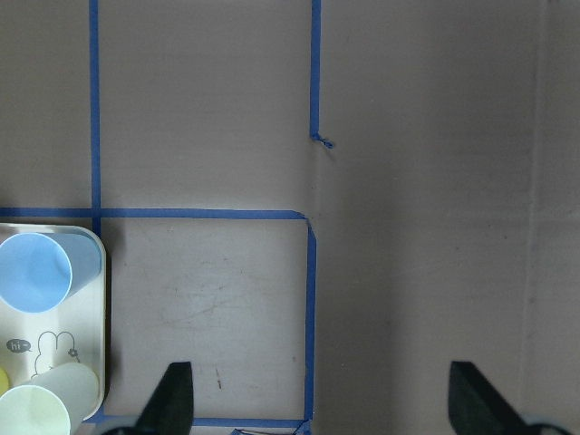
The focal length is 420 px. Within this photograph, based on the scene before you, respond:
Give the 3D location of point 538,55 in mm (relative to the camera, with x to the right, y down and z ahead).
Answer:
(263, -175, 447)

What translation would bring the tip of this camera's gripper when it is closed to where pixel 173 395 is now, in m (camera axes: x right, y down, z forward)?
(-0.047, -0.006, -0.039)

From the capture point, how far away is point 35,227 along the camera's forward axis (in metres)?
0.47

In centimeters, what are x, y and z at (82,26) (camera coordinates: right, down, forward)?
(-22.7, -20.8, 45.3)

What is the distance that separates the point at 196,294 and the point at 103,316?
106 mm

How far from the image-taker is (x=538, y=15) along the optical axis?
44.5 cm

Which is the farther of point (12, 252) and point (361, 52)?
point (361, 52)

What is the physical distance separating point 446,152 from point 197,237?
11.35 inches

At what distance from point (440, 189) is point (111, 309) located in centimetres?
39.0

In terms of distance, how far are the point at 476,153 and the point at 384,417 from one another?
31.2cm

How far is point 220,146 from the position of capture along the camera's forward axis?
45.9cm

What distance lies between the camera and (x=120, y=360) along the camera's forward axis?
0.48 metres

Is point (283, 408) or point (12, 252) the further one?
point (283, 408)

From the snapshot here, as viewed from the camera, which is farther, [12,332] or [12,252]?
[12,332]

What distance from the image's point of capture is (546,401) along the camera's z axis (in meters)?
0.47

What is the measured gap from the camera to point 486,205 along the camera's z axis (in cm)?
45.9

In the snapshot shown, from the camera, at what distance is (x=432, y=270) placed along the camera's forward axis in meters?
0.47

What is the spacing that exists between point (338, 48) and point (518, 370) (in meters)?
0.41

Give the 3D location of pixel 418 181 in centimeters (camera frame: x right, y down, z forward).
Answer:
(13.7, -4.1, 45.8)

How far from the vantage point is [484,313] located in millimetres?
467

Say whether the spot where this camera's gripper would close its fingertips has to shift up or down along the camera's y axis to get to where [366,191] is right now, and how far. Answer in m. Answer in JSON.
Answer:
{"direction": "up", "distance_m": 0.088}

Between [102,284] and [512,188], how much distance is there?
1.514 feet

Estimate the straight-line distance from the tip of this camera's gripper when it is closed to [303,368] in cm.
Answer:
33.3

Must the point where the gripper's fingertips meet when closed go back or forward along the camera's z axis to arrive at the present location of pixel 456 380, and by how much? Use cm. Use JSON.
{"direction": "back", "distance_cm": 2.0}

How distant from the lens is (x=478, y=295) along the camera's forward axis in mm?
466
